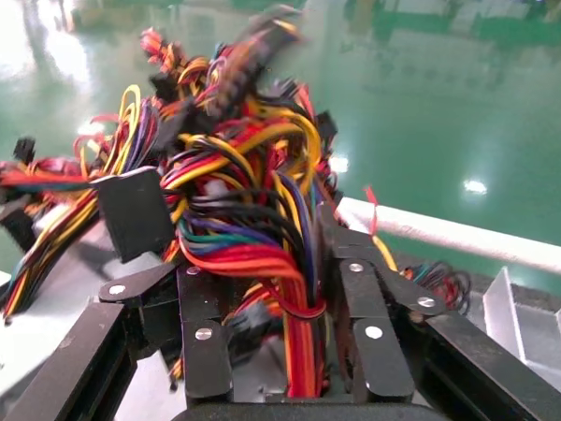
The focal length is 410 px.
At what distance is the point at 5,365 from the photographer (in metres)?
0.171

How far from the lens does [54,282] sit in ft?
0.672

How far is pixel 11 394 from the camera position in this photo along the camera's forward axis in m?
0.167

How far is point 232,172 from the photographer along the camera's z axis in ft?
0.466

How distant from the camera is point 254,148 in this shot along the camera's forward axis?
14.5cm

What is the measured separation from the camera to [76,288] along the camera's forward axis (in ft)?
0.668

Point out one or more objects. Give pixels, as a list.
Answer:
- wires (286, 299)

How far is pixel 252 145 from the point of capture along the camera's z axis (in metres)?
0.145
